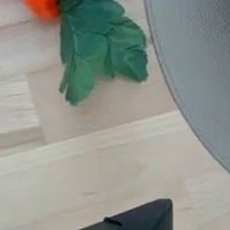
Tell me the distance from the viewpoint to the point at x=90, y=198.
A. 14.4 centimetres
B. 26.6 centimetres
B
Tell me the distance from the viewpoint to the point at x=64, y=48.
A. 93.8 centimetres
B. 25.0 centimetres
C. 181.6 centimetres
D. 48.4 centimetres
B
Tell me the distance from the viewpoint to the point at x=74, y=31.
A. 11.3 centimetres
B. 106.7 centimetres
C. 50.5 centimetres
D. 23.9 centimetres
D
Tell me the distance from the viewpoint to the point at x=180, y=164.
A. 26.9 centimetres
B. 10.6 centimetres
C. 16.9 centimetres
A
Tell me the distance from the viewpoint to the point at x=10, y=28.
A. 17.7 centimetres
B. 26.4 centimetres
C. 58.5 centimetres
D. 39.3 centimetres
B
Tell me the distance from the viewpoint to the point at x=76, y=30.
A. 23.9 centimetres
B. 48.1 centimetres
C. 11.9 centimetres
A
